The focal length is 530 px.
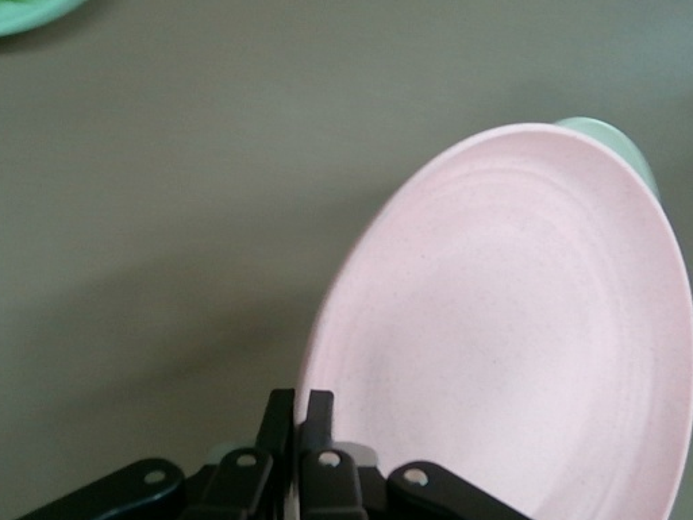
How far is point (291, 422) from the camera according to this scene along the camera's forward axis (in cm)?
15.1

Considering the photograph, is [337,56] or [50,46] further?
[337,56]

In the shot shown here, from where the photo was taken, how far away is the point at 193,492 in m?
0.116

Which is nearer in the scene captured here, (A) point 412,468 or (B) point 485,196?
(A) point 412,468

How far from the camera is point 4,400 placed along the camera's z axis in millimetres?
272

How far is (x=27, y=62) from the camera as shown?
27.0 cm

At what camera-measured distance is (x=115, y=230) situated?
0.294 m

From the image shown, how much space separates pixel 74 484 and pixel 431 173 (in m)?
0.265

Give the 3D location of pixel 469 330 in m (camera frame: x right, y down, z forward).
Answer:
(0.044, 0.025, 0.189)

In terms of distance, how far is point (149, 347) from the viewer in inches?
12.02

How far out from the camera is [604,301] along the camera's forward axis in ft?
0.688

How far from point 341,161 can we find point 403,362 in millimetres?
211

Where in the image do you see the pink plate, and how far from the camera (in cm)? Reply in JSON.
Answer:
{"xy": [516, 345], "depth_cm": 19.8}

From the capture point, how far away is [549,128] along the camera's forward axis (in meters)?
0.174

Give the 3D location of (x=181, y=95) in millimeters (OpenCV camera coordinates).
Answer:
(-99, -99, 309)

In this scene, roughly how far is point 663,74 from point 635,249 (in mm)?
435

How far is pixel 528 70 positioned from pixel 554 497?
351mm

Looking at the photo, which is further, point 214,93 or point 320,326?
point 214,93
